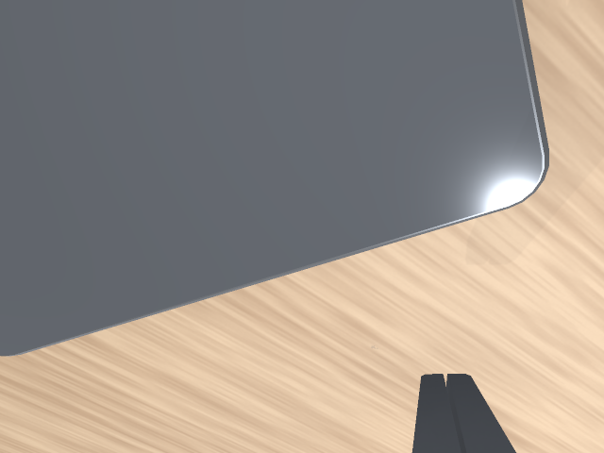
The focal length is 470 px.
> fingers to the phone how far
79mm
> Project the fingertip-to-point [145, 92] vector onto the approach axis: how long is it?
8mm
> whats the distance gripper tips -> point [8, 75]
117mm
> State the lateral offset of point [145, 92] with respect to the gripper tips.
63mm to the left
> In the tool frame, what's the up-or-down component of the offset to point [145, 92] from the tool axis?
72mm up
